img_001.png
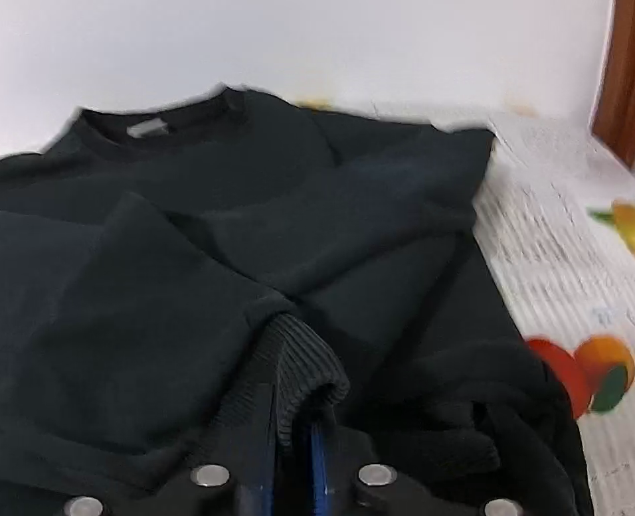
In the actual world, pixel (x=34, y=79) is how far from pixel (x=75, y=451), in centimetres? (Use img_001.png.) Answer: 44.5
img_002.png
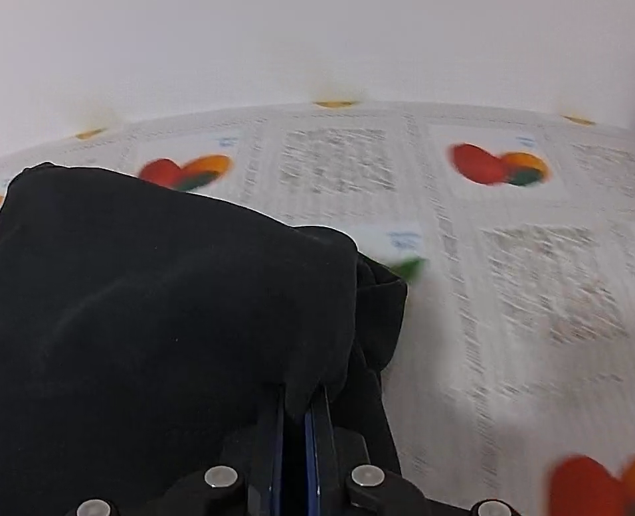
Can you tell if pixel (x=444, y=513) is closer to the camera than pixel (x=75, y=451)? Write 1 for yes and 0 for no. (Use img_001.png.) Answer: 1
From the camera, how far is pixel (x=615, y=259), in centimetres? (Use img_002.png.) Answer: 21.8
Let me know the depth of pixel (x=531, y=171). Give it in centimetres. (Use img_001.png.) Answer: 32.8
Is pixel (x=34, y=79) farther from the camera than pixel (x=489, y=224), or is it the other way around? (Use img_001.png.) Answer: pixel (x=34, y=79)
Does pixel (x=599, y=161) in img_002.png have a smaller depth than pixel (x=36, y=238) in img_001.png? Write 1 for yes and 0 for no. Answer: 0
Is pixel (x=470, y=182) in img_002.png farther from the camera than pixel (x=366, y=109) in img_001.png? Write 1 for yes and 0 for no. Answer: 0
